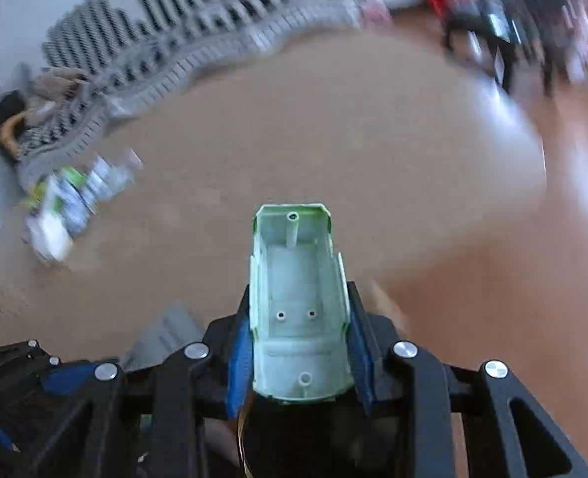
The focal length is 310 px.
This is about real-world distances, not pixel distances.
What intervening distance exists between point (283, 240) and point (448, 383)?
9.1 centimetres

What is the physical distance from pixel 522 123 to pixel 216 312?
0.35m

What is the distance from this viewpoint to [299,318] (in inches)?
4.63

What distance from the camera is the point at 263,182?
0.30 metres

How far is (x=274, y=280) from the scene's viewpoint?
0.419ft

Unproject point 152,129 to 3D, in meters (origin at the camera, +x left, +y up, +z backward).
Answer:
(0.258, 0.195, -0.487)

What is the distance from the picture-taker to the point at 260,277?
12.6 cm

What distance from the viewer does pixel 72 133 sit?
0.94m

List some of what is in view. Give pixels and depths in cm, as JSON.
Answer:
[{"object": "pale green hollow plastic shell", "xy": [295, 297], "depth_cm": 12.3}, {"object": "black-and-white patterned sofa", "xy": [200, 19], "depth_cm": 94.1}, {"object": "carton", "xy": [71, 202], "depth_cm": 36.9}]

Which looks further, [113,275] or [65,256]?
[65,256]

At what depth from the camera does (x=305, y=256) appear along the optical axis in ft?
0.45

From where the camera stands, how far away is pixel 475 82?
29.7 centimetres

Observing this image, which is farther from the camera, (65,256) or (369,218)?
(65,256)

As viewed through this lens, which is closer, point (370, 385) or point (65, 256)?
point (370, 385)

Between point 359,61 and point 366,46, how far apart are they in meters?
0.06

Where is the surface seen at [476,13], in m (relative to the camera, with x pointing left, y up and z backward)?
(-0.762, 0.931, -0.839)

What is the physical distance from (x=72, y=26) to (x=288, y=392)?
6.331 feet

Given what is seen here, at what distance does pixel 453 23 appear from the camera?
90.1 centimetres
